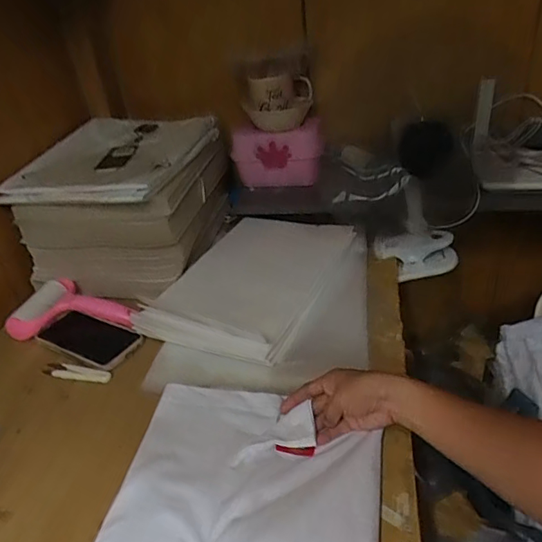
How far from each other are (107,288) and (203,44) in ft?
1.732

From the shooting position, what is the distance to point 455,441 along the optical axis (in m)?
0.412

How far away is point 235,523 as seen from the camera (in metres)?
0.438

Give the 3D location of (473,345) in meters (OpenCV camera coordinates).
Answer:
(0.330, 0.121, 0.794)

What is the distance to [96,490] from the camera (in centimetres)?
50.8

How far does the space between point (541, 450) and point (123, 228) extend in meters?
0.597

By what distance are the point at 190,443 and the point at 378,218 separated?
51.0 cm

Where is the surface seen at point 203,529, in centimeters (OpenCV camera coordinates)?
(-6.1, 23.4, 44.1)

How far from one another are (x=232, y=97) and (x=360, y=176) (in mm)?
420

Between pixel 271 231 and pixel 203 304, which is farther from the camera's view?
pixel 271 231

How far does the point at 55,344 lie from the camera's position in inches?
28.17

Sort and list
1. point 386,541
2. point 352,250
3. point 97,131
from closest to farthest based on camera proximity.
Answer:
point 386,541 < point 352,250 < point 97,131

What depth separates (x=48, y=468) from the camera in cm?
53.2

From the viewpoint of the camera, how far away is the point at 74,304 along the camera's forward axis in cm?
74.5

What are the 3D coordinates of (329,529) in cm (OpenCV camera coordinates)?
(4.9, 21.3, 40.1)

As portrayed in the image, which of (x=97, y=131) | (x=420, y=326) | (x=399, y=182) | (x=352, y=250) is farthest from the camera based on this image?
(x=420, y=326)

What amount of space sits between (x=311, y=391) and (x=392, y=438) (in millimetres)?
96

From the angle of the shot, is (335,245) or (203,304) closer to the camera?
(203,304)

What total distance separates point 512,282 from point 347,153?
0.430 m

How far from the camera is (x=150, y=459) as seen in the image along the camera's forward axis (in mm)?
515

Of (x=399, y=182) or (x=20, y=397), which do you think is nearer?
(x=20, y=397)

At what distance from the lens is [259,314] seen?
69.1 centimetres

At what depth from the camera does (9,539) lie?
0.463 metres
